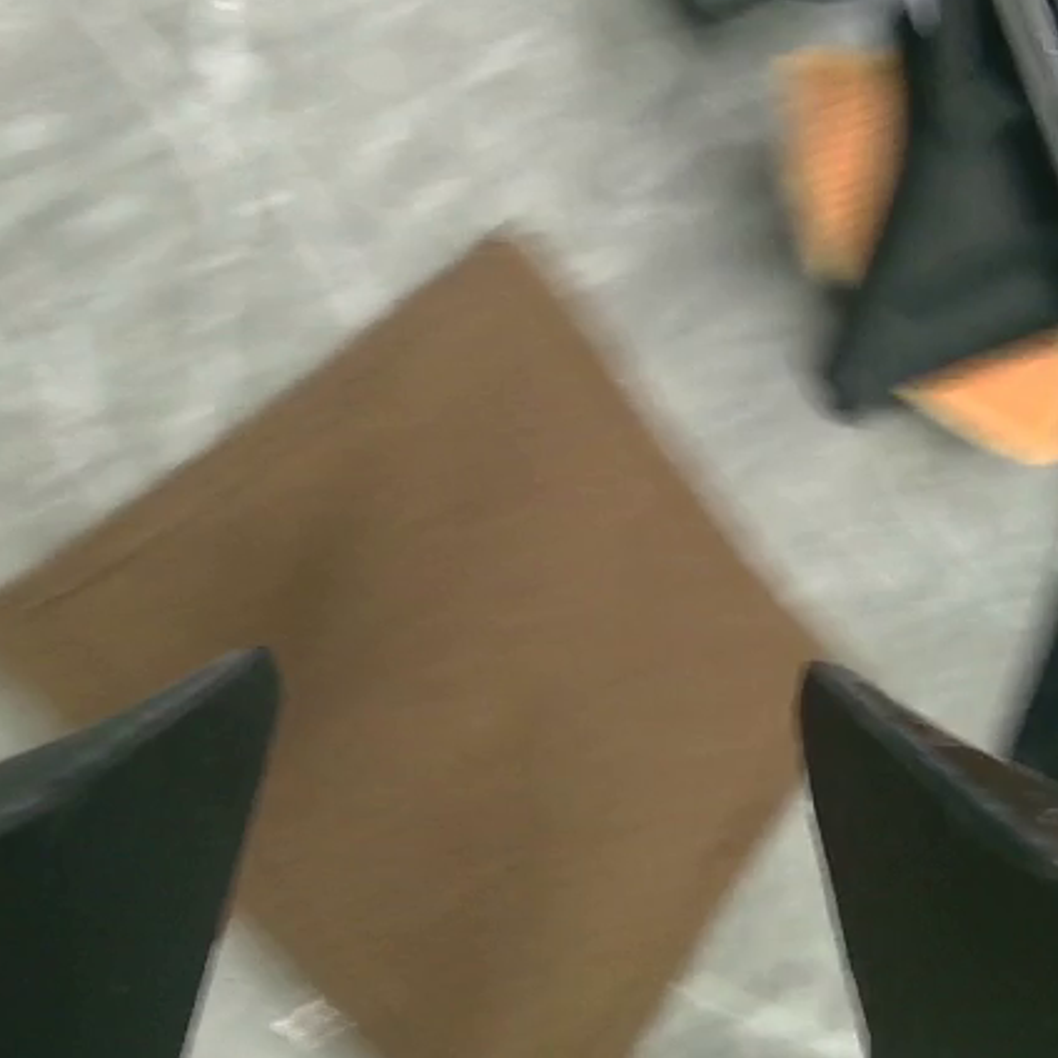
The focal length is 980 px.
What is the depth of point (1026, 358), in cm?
50.1
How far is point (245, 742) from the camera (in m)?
0.14
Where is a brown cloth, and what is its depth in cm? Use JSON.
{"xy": [532, 772], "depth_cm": 33.9}
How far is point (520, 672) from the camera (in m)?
0.35
